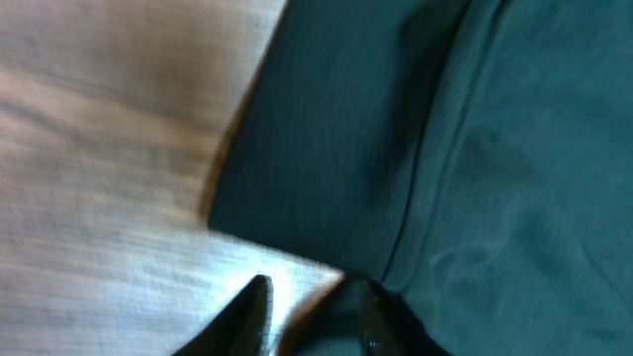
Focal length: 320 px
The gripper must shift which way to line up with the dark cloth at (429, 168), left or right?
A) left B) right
B) right
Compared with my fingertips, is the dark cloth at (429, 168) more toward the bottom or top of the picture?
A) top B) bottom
A) top
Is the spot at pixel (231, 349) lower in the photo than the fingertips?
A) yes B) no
A) yes
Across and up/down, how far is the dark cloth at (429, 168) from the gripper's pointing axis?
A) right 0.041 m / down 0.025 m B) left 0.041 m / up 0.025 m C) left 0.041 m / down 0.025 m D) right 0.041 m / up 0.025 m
D) right 0.041 m / up 0.025 m
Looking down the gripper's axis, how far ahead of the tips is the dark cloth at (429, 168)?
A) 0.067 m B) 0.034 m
B) 0.034 m
